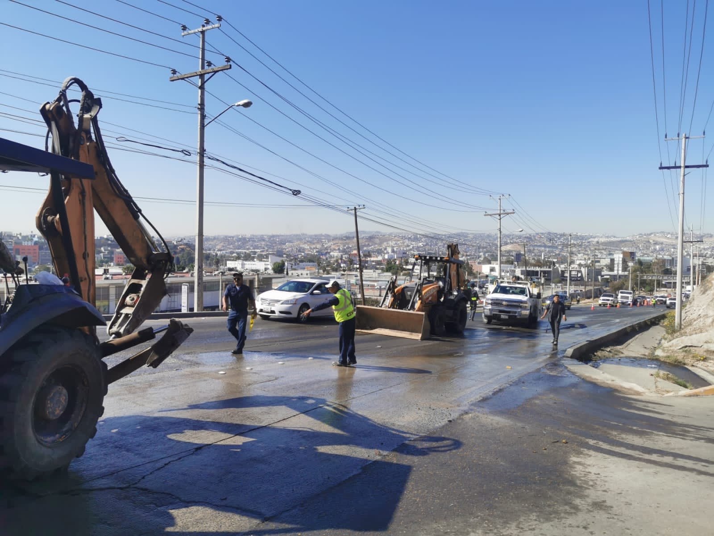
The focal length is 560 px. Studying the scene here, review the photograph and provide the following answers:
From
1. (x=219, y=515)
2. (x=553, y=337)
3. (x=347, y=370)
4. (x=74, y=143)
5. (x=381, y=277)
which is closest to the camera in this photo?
(x=219, y=515)

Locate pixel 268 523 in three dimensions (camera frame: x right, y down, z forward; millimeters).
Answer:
(-671, 1946, 4281)

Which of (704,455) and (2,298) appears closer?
(2,298)

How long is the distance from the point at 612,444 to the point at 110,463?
222 inches

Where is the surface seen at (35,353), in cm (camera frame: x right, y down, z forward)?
(-254, 67, 444)

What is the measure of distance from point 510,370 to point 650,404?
11.4 feet

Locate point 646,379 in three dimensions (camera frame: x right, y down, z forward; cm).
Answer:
(627, 241, 1216)

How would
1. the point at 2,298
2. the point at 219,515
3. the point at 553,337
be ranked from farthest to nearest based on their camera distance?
the point at 553,337, the point at 2,298, the point at 219,515

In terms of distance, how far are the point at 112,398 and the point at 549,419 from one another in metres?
6.10

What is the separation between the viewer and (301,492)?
4.89 m

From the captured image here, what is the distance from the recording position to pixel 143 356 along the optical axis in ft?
20.9

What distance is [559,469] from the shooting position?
582cm

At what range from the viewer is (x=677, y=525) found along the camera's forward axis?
4492 millimetres

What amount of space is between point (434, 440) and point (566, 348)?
461 inches

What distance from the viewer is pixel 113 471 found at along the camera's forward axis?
514 centimetres

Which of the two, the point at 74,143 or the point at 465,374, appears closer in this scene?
the point at 74,143

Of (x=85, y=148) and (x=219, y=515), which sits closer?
(x=219, y=515)

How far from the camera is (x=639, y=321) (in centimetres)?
3042

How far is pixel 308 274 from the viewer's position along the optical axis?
70688 millimetres

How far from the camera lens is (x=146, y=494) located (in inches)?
185

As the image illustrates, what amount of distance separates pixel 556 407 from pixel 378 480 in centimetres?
462

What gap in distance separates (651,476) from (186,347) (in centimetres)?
990

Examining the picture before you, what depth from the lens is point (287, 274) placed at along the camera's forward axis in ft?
237
